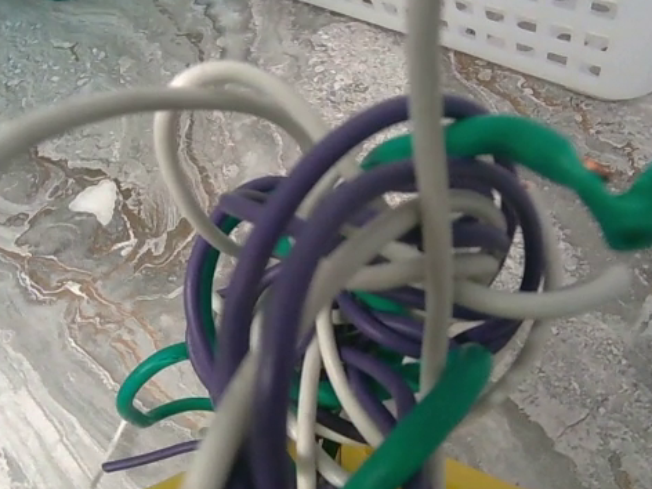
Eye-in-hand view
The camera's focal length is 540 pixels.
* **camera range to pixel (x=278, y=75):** 22.2 centimetres.
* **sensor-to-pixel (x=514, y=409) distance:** 14.3 centimetres.
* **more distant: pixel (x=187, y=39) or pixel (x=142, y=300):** Pixel (x=187, y=39).
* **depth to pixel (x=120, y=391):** 15.7 centimetres.
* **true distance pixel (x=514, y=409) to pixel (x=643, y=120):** 10.8 centimetres.
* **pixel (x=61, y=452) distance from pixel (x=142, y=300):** 5.2 centimetres.
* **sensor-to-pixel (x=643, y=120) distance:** 18.1 centimetres.
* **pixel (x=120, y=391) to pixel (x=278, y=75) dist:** 13.6 centimetres.
